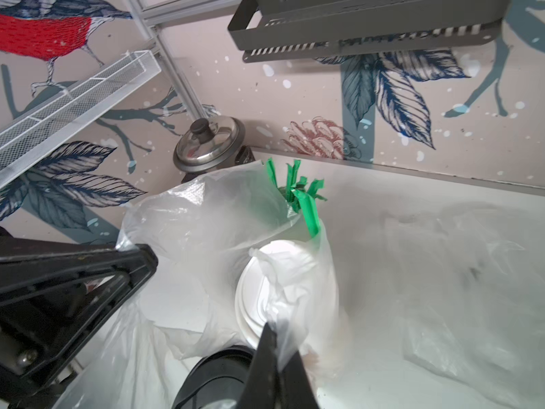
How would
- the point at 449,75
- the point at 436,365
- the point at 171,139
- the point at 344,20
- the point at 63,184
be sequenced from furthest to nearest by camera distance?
1. the point at 171,139
2. the point at 63,184
3. the point at 449,75
4. the point at 436,365
5. the point at 344,20

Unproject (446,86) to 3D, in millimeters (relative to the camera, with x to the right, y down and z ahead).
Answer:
(353, -224, 456)

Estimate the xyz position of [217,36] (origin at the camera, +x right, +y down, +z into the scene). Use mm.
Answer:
(-149, -427, 624)

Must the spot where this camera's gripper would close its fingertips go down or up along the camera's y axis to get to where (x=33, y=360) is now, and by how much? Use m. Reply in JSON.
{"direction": "down", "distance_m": 0.022}

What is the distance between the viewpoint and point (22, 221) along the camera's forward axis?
563 millimetres

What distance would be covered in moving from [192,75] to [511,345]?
97.7cm

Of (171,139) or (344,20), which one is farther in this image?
(171,139)

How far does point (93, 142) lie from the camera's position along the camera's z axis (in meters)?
0.644

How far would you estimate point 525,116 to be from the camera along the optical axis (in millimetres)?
424

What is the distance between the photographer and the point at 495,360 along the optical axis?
34.3 cm

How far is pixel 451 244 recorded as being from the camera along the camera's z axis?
457mm

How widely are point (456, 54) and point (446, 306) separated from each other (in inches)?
16.86

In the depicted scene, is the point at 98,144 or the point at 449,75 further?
the point at 98,144

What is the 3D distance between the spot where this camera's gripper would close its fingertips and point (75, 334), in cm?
11.1

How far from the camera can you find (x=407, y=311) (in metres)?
0.412

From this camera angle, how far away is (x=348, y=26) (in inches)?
12.41

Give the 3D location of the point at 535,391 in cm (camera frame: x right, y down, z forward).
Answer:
(36.7, 24.3, 31.4)

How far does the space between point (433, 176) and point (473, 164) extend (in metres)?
0.082

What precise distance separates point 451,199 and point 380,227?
170 mm

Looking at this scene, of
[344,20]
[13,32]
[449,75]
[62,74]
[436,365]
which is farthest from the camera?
[62,74]

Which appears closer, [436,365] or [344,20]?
[344,20]

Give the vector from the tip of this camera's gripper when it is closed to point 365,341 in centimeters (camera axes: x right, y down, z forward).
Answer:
(16.2, 17.6, 30.9)

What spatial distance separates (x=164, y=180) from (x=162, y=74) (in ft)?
1.077

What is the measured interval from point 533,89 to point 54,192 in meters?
1.053

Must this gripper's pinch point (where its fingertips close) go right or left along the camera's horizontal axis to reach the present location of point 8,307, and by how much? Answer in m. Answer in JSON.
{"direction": "left", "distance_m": 0.124}

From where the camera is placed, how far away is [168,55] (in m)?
0.738

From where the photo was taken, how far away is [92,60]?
1.982 feet
